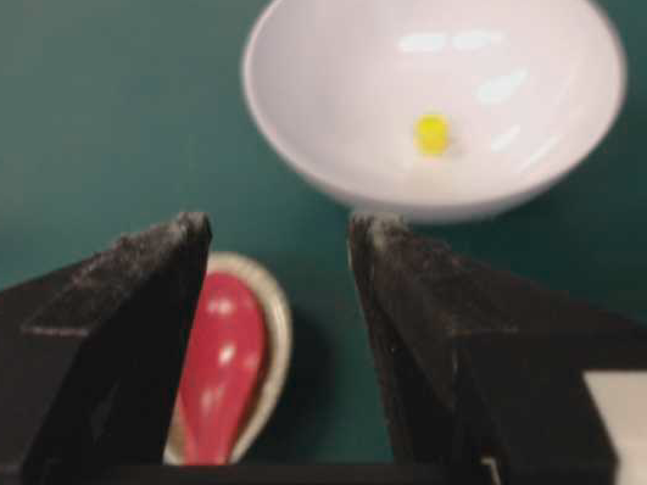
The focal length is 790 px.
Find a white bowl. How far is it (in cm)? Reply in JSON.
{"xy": [433, 77], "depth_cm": 38.8}
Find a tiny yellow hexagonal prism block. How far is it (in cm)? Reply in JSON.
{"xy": [430, 133], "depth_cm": 35.8}
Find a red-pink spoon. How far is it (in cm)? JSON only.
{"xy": [219, 363], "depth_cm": 29.8}
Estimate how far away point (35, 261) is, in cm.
36.4
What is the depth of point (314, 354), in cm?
32.4
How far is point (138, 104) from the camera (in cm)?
42.1
